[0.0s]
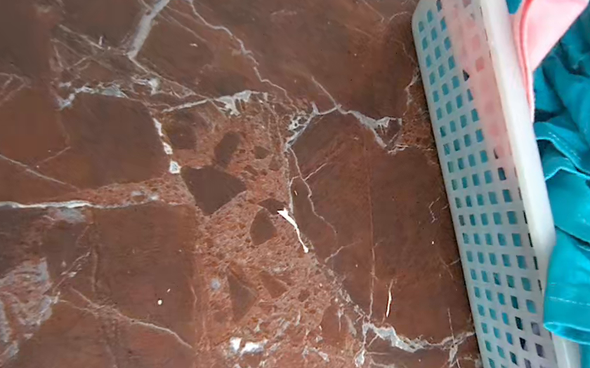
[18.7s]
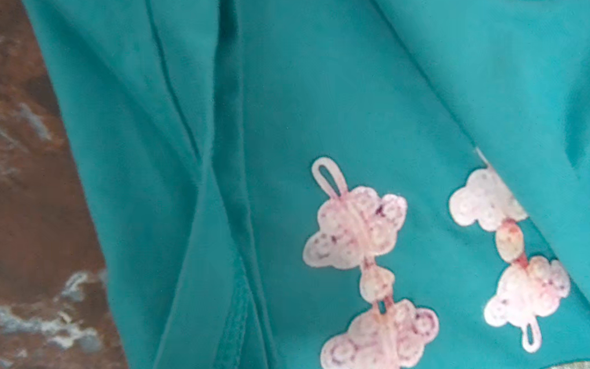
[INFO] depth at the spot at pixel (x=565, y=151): 0.116 metres.
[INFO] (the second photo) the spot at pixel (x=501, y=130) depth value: 0.112 metres.
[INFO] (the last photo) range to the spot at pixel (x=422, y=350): 0.116 metres.
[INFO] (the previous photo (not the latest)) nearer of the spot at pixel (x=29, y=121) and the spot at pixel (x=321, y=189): The spot at pixel (x=29, y=121).
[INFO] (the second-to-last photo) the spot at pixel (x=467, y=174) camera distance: 0.259 metres.
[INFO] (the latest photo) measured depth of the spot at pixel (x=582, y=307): 0.125 metres.
